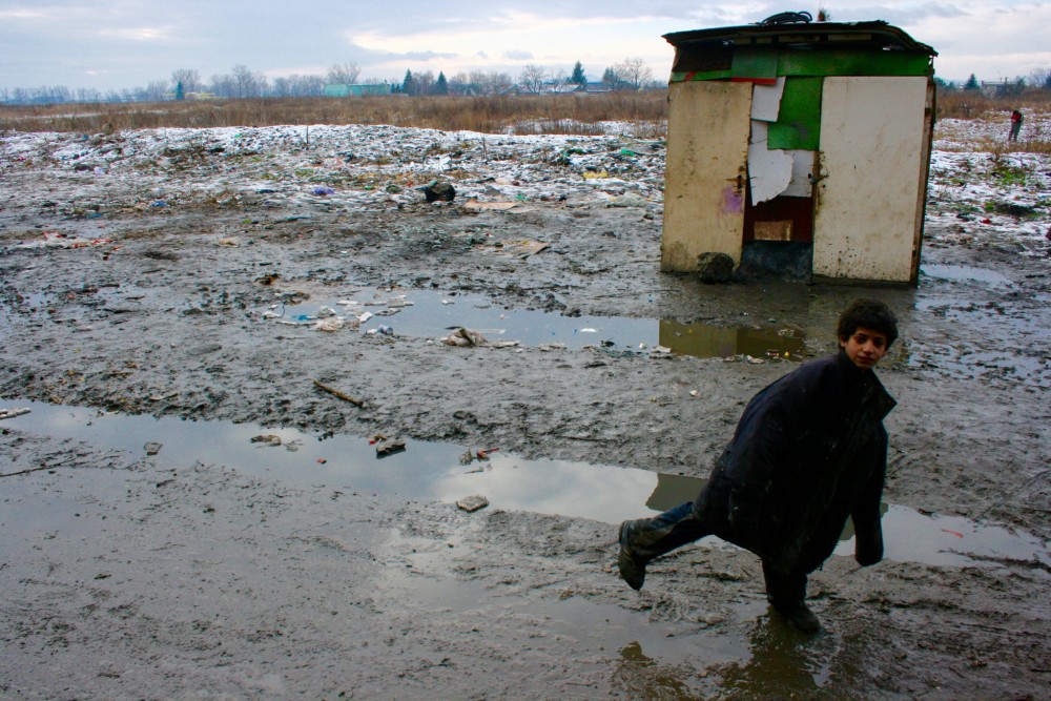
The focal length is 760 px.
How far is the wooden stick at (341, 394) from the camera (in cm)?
503.1
